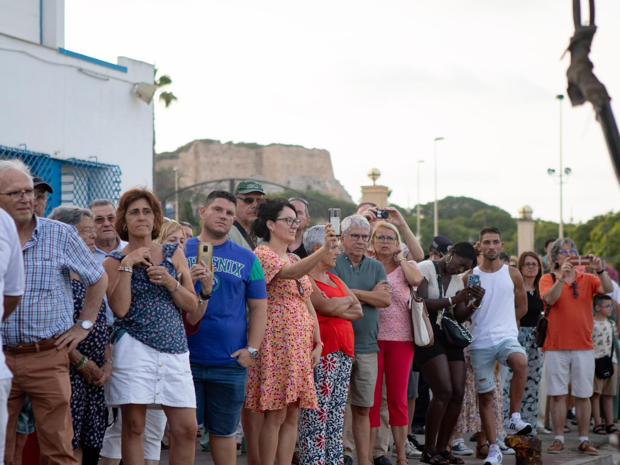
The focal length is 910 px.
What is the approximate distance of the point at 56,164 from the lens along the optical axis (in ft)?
49.5

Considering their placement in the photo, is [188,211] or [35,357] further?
[188,211]

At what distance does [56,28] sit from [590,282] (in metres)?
9.93

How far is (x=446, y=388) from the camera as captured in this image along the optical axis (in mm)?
8594

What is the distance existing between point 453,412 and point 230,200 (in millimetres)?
3578

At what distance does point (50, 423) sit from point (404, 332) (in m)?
3.90

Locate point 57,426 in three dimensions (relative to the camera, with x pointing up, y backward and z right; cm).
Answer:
(-108, -504, -141)

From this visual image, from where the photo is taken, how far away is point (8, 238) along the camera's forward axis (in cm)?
428

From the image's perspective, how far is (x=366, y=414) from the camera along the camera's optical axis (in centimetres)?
780

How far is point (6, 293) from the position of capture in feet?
14.5

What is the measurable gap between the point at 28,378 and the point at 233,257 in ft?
6.04

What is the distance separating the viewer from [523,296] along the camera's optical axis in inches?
403

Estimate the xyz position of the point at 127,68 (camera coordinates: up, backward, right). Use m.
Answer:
(3.01, -16.77, -3.36)

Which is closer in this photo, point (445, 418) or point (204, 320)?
point (204, 320)

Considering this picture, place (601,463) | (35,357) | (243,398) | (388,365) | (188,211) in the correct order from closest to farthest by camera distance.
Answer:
1. (35,357)
2. (243,398)
3. (388,365)
4. (601,463)
5. (188,211)

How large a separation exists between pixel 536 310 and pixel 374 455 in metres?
3.52

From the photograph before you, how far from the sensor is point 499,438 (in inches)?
391

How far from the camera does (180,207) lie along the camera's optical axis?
7616 centimetres

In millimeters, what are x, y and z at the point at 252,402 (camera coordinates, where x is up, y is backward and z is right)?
(-1265, -6760, -429)

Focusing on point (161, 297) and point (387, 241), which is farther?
point (387, 241)

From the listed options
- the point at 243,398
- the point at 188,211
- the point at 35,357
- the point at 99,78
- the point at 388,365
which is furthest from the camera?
the point at 188,211

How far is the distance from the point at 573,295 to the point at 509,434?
1726mm

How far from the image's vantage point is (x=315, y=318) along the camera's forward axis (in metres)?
7.19
